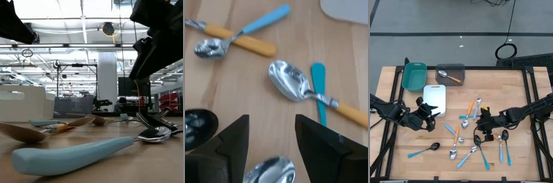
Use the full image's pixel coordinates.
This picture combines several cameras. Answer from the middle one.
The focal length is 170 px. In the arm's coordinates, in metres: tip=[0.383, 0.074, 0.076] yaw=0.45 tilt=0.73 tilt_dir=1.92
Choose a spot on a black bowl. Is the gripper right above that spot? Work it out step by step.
Black bowl: pixel (189, 126)
Where the gripper would land: (258, 135)
Gap right in the image ~ -0.070 m
Gap up in the image ~ 0.005 m
Image right, in the arm's axes = (cos(yaw), sin(yaw)) = (cos(0.45), sin(0.45)) = (0.900, 0.435)
Image up, in the arm's axes = (-sin(yaw), cos(yaw)) = (-0.435, 0.900)
Move = gap right * image right + gap up * image up = -0.070 * (0.900, 0.435) + 0.005 * (-0.435, 0.900) = (-0.065, -0.026) m
Goal = tip + move = (0.383, 0.074) + (-0.065, -0.026) = (0.318, 0.048) m
Distance to move = sqrt((-0.065)**2 + (-0.026)**2) = 0.070 m
Lined up (within 0.02 m)? 0.070 >= 0.02, so no
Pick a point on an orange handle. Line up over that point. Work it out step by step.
Orange handle: pixel (367, 121)
Where the gripper would land: (258, 135)
Gap right in the image ~ 0.135 m
Gap up in the image ~ 0.019 m
Image right, in the arm's axes = (cos(yaw), sin(yaw)) = (cos(0.45), sin(0.45)) = (0.900, 0.435)
Image up, in the arm's axes = (-sin(yaw), cos(yaw)) = (-0.435, 0.900)
Move = gap right * image right + gap up * image up = 0.135 * (0.900, 0.435) + 0.019 * (-0.435, 0.900) = (0.113, 0.076) m
Goal = tip + move = (0.383, 0.074) + (0.113, 0.076) = (0.496, 0.150) m
Distance to move = sqrt(0.113**2 + 0.076**2) = 0.136 m
Already lined up (within 0.02 m)? 0.136 >= 0.02, so no
